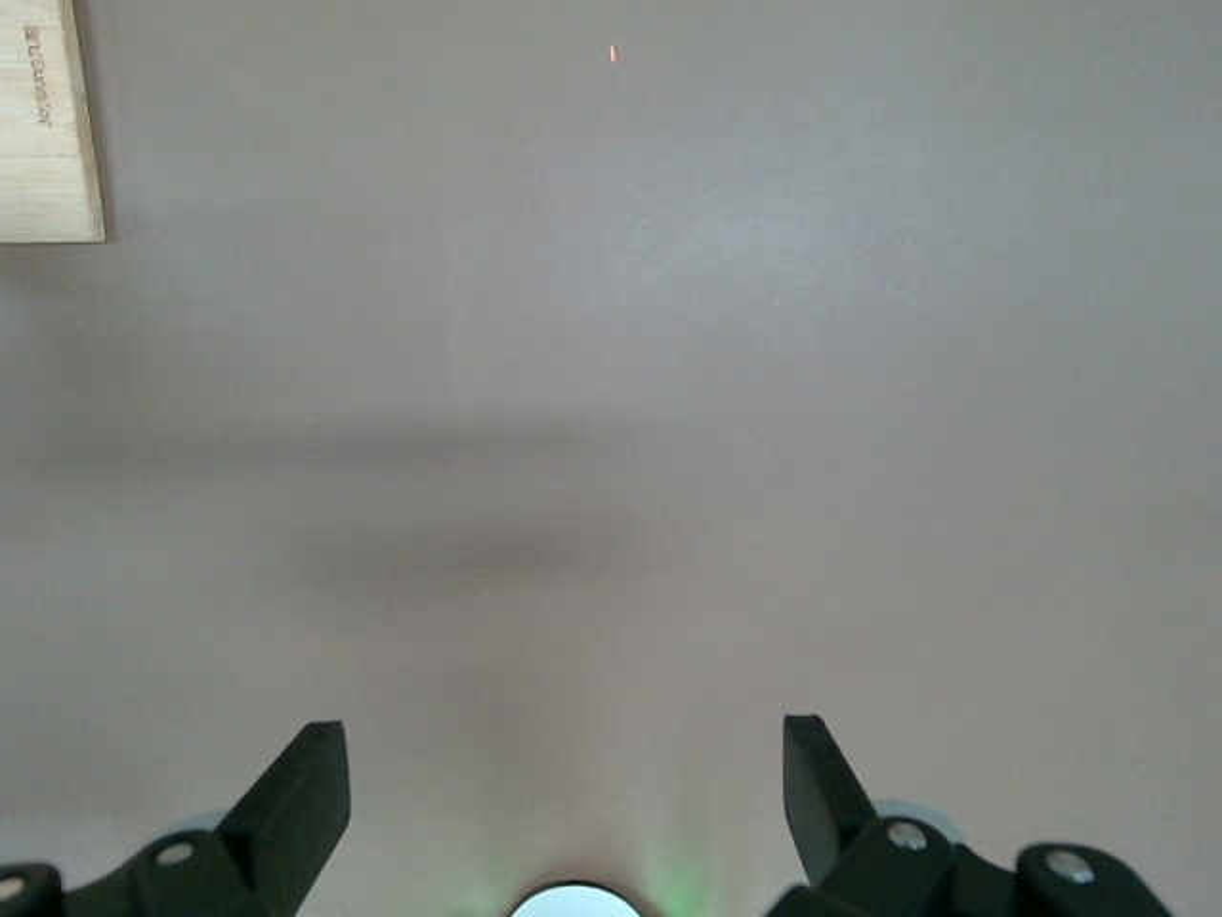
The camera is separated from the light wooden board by 59 cm.
